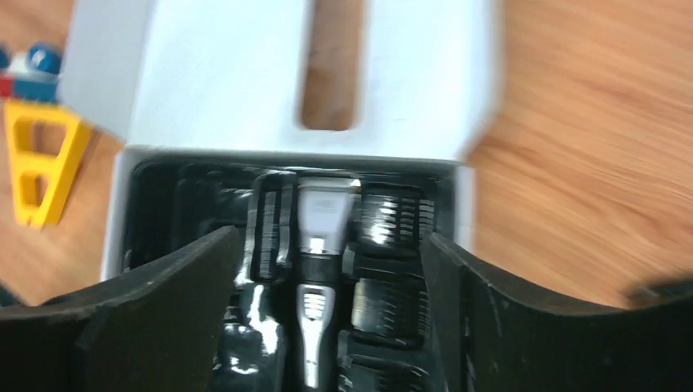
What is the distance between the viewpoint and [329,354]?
0.25 meters

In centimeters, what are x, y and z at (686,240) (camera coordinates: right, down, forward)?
(25.0, 3.4, 25.4)

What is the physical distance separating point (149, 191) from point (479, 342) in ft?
0.92

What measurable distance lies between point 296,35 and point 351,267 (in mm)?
177

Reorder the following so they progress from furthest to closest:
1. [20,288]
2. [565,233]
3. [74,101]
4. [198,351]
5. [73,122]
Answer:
[20,288]
[73,122]
[565,233]
[74,101]
[198,351]

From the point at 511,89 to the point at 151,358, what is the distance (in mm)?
301

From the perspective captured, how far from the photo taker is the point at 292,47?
263 millimetres

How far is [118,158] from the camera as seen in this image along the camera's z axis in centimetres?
28.0

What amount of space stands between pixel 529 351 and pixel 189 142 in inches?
10.41

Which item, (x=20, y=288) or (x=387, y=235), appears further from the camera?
(x=20, y=288)

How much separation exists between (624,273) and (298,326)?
9.66 inches

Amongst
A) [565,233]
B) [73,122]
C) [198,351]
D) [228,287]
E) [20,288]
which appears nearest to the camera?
[198,351]

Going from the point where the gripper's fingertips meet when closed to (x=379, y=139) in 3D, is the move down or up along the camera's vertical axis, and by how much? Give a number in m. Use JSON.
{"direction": "up", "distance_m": 0.056}

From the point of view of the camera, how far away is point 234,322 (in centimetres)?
26.5

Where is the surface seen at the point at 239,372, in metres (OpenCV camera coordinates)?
(-0.078, 0.134, 0.262)

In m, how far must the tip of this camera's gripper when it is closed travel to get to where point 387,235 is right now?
0.10

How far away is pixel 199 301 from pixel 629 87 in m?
0.33

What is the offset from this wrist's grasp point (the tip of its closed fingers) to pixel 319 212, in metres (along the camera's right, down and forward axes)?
(-0.012, -0.004, 0.113)

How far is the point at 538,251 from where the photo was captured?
272 mm

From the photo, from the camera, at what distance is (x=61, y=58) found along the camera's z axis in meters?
0.31

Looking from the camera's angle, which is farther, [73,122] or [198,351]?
[73,122]

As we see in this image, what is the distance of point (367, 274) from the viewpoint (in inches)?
9.63

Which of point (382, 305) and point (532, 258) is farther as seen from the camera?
point (532, 258)

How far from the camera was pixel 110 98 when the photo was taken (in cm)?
26.1

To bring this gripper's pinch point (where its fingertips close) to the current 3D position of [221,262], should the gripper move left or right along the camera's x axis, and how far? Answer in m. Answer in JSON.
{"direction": "left", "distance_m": 0.039}

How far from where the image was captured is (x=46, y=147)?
1.216ft

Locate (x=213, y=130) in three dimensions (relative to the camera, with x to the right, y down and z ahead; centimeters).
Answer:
(-9.8, -4.9, 26.6)
